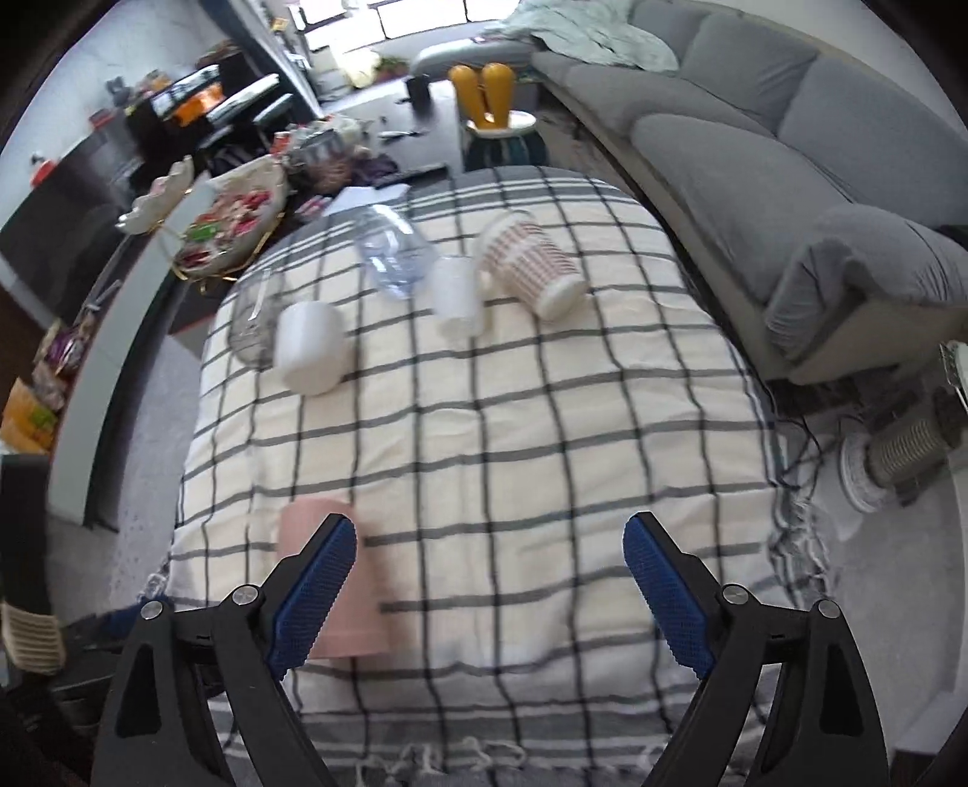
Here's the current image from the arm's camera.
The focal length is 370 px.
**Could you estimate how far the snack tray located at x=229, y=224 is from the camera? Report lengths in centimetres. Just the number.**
54.0

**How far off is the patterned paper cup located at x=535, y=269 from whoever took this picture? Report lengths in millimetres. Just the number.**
286

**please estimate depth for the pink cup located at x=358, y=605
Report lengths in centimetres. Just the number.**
20.2

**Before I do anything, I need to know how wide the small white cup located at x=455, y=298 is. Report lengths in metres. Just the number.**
0.044

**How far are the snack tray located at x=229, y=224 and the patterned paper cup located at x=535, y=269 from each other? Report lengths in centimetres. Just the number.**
66.8

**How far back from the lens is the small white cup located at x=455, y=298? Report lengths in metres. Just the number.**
0.302

